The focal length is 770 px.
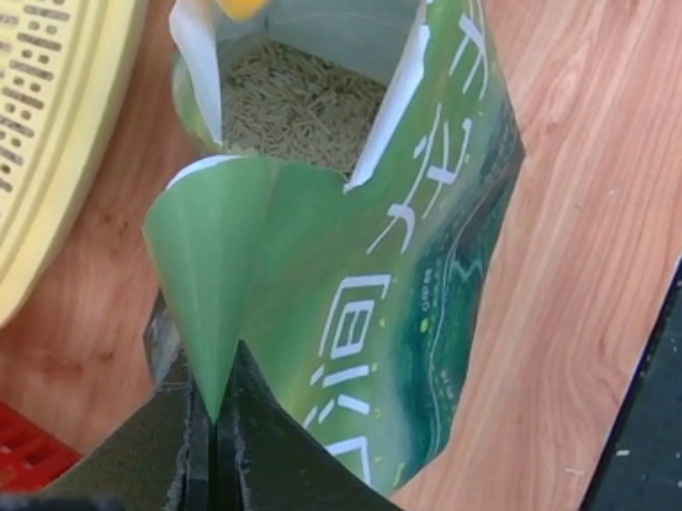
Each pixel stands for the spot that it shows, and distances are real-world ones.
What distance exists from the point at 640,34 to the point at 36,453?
0.37 m

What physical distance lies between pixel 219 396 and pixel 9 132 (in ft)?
0.88

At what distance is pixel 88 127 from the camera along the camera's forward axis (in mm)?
331

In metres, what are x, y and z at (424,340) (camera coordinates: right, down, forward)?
(0.025, 0.027, 0.249)

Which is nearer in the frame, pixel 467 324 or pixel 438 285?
pixel 438 285

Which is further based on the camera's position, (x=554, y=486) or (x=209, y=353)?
(x=554, y=486)

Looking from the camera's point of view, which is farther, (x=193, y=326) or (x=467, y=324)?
(x=467, y=324)

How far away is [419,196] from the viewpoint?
0.21 metres

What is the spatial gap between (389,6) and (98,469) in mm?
139

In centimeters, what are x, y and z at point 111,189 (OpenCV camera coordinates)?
(-13.0, -3.7, 41.9)

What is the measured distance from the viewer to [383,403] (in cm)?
22.5

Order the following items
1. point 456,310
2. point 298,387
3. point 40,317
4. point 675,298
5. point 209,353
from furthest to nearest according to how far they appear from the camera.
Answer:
point 40,317, point 675,298, point 456,310, point 298,387, point 209,353

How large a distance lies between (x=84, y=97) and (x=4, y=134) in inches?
1.68

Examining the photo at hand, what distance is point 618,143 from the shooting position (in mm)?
386

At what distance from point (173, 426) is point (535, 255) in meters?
0.32

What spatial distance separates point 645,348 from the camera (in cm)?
39.3

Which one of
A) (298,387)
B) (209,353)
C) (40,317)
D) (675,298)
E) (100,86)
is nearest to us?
(209,353)

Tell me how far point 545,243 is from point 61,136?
235mm

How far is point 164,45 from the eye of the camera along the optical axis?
40.9cm

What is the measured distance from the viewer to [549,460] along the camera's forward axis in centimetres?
39.9

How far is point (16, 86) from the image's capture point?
32.8cm

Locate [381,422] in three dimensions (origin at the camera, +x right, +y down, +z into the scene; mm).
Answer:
(11, 48, 226)

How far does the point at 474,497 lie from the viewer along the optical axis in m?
0.40
